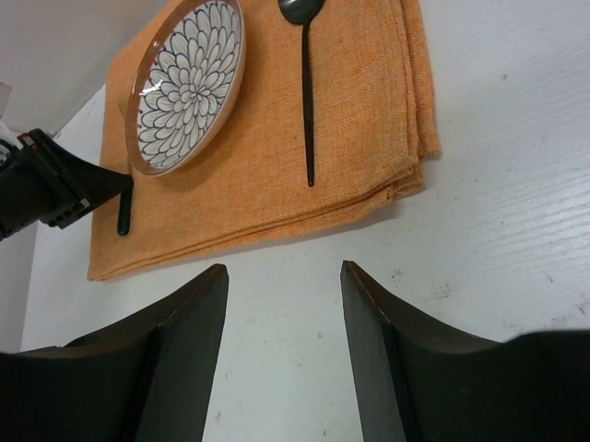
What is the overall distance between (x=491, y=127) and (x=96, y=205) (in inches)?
15.87

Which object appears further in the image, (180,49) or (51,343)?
(51,343)

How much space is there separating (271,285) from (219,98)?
0.651 feet

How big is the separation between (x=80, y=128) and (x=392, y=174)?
0.657 metres

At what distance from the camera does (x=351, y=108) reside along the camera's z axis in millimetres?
263

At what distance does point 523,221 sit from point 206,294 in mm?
172

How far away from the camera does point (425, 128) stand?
9.01 inches

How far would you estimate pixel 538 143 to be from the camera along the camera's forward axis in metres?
0.197

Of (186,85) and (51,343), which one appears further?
(51,343)

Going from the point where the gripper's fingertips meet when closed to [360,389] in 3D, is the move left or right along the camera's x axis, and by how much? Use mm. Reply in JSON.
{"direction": "right", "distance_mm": 24}

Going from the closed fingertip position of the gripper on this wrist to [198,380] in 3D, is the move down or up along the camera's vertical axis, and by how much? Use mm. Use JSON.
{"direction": "down", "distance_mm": 26}

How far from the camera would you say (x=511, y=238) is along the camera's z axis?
0.197 m

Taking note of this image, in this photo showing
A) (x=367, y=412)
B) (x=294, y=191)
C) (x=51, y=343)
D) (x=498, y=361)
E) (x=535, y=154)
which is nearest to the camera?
(x=498, y=361)

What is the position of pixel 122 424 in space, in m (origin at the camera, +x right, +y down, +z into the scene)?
(-0.031, 0.036, 0.064)

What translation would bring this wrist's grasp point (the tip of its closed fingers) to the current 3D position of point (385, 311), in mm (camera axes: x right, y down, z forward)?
(27, 3, -58)

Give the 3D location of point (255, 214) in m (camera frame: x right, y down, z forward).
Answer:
(-0.033, -0.008, 0.298)

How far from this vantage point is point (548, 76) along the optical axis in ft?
0.654

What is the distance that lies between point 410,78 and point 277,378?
0.232 meters

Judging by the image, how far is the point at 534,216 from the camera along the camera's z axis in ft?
0.630

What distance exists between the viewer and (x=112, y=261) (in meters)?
0.438

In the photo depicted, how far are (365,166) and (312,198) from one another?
4.8 centimetres

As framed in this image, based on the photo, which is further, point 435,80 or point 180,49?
point 180,49

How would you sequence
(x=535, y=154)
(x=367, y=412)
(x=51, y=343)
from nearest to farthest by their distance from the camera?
1. (x=367, y=412)
2. (x=535, y=154)
3. (x=51, y=343)

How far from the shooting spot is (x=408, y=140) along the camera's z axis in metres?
0.215

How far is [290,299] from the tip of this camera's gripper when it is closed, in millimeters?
139

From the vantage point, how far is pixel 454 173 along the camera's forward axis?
22.2 cm

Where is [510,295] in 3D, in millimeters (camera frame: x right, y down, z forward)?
(113, 38, 192)
